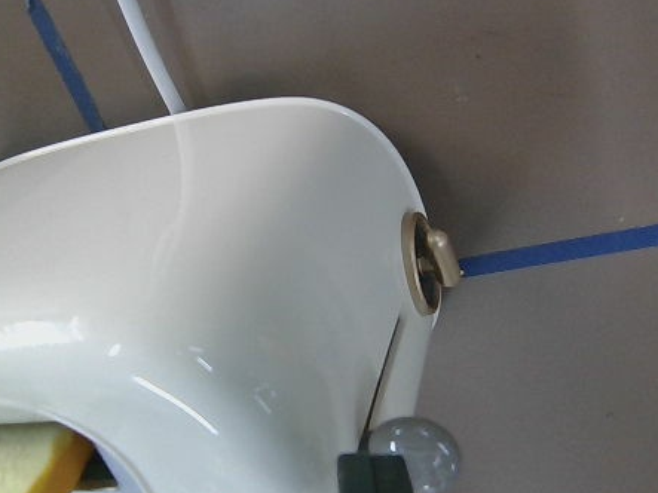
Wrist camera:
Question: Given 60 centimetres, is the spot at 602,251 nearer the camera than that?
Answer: yes

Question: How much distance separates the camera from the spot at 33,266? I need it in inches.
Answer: 7.7 inches

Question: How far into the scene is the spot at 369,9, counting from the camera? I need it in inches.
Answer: 10.1 inches

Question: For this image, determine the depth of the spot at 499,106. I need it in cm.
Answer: 26.4 centimetres

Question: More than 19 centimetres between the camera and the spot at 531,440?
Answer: yes

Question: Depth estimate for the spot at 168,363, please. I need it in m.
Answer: 0.156 metres

